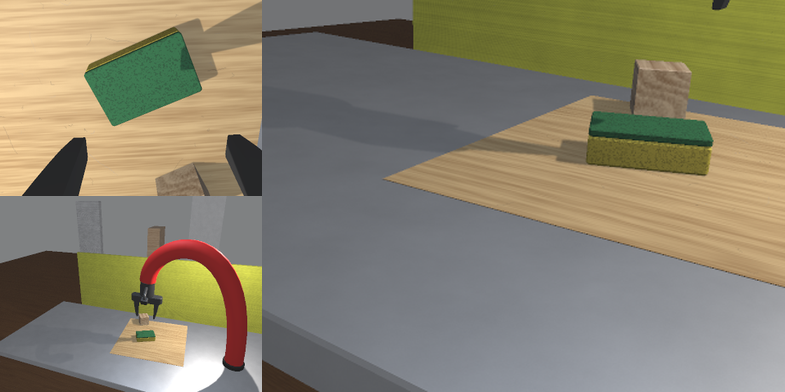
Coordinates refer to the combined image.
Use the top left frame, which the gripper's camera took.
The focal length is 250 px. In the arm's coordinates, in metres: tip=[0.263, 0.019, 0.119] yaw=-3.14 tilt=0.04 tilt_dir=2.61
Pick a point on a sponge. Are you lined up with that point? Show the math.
Sponge: pixel (144, 77)
Where the gripper would land: (145, 81)
Error right in the image ≈ -0.001 m
Error up in the image ≈ 0.005 m
Image right, in the arm's axes = (cos(yaw), sin(yaw)) = (cos(-3.14), sin(-3.14)) = (-1.000, -0.002)
Image up, in the arm's axes = (-sin(yaw), cos(yaw)) = (0.002, -1.000)
Move = error right · image right + error up · image up = -0.001 · (-1.000, -0.002) + 0.005 · (0.002, -1.000) = (0.001, -0.005) m
Target = tip + move = (0.263, 0.019) + (0.001, -0.005) = (0.264, 0.014) m
Length of the move = √(0.001² + (-0.005)²) = 0.005 m
Lined up (within 0.02 m)? 0.005 < 0.02, so yes
